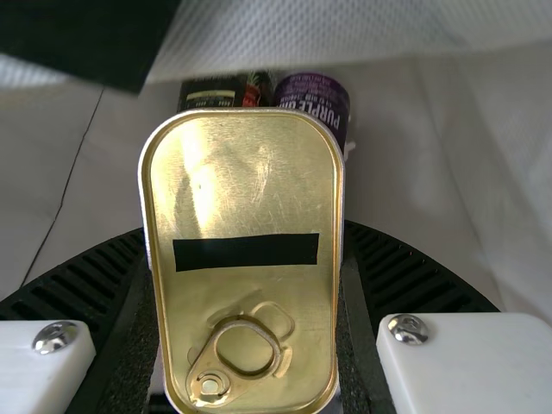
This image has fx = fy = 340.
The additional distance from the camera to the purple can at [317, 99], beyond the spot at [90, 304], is 138 millimetres.
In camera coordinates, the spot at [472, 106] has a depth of 251 millimetres.
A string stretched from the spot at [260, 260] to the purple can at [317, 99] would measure 151 millimetres.
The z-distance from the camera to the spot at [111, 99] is 260 millimetres.
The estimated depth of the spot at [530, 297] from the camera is 195 millimetres.
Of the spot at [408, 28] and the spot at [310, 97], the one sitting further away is the spot at [310, 97].
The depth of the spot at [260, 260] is 95 millimetres.
